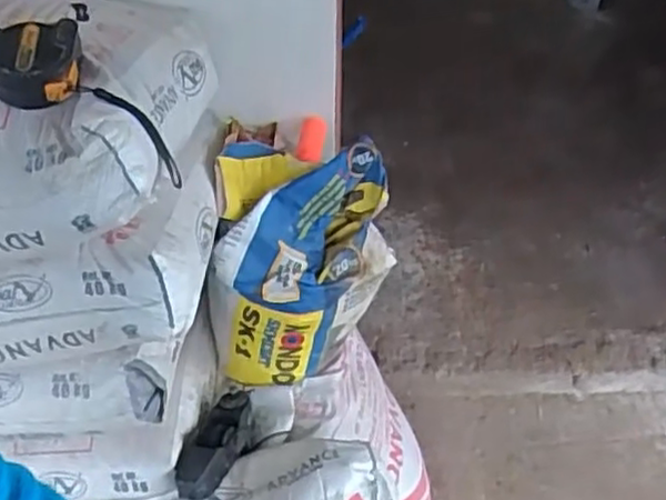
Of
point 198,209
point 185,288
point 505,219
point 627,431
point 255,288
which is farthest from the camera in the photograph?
point 505,219

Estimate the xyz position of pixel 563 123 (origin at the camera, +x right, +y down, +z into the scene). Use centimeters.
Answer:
(61.9, -34.1, 198.8)

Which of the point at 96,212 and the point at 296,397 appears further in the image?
the point at 296,397

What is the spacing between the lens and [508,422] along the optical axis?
4.980ft

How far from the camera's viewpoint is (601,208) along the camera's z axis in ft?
6.075

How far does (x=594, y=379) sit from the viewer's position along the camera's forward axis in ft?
5.083

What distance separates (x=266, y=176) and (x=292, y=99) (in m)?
0.188

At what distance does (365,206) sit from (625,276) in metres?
0.968

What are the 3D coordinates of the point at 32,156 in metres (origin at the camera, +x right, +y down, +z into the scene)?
(-0.248, -0.077, 0.598)

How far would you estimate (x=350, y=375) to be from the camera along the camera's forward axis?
43.66 inches

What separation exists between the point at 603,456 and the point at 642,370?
0.648ft

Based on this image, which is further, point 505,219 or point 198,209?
point 505,219

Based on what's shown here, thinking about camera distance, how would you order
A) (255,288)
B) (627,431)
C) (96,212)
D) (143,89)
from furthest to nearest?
(627,431)
(255,288)
(143,89)
(96,212)

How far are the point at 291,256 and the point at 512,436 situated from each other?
81.0 cm

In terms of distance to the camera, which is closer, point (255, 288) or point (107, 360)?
point (107, 360)

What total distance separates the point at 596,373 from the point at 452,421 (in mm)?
309

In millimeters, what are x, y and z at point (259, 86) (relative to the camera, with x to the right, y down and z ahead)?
(-105, -233, 1033)

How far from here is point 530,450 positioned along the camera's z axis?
1.458 meters

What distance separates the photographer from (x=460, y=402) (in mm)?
1538

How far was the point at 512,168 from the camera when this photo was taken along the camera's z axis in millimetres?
1981

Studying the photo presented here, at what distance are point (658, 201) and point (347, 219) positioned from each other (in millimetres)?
1177

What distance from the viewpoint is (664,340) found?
5.165 feet

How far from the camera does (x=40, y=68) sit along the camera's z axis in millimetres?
595
